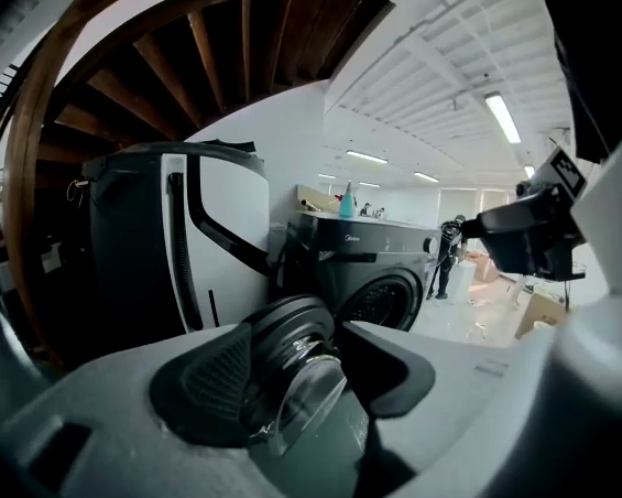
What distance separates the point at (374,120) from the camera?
2.5 m
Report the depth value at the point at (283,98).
1.4 m
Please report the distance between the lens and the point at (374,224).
0.5 m
